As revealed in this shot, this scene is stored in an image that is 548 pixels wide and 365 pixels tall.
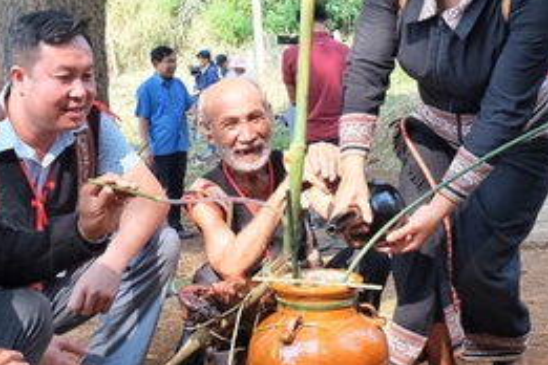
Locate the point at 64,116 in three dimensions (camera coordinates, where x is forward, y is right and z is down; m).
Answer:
(2.96, -0.63, -0.20)

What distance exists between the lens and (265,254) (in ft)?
9.41

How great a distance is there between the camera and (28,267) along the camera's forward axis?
8.82 feet

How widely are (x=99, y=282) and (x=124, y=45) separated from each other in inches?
890

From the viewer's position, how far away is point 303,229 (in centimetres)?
273

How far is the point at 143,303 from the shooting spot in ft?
10.8

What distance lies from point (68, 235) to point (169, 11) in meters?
23.9

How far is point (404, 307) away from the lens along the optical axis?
3078 mm

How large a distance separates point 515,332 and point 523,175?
0.56 metres

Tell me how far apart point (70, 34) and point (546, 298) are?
2.84 metres

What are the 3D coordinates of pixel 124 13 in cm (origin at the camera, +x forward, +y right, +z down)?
(2499, -377, -428)

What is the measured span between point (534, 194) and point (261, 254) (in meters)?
0.87

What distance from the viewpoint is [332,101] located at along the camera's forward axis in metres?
7.32

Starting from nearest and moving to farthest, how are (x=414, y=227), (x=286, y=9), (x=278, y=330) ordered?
(x=278, y=330), (x=414, y=227), (x=286, y=9)

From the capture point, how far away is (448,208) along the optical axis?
8.98 ft

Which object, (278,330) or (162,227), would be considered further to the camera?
(162,227)

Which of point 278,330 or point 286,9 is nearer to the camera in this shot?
point 278,330

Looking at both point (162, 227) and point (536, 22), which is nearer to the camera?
point (536, 22)

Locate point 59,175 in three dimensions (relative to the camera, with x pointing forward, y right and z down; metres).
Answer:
(3.16, -0.69, -0.02)

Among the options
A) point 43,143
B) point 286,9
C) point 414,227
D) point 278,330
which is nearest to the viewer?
point 278,330

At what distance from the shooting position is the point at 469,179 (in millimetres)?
2767

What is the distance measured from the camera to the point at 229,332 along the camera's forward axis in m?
2.70

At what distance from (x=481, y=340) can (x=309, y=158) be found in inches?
36.6
